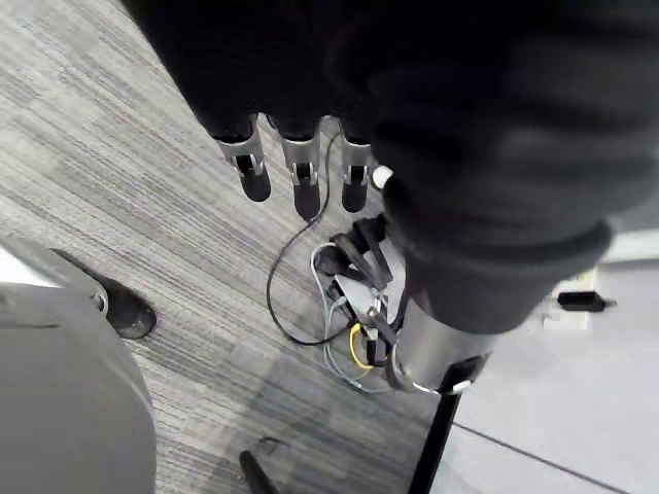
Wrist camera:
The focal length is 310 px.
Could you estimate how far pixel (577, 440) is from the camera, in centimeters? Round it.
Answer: approx. 55 cm
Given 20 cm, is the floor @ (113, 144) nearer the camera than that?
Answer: nope
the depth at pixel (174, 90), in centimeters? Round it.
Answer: approx. 59 cm
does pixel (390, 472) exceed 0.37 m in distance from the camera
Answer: yep
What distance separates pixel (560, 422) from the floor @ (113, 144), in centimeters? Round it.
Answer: approx. 96 cm
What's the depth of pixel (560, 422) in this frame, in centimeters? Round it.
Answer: approx. 58 cm
